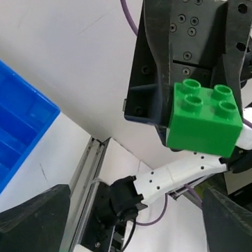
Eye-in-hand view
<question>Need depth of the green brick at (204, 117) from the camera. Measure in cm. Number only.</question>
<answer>12.2</answer>
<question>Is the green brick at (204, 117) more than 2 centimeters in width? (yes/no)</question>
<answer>Yes.</answer>
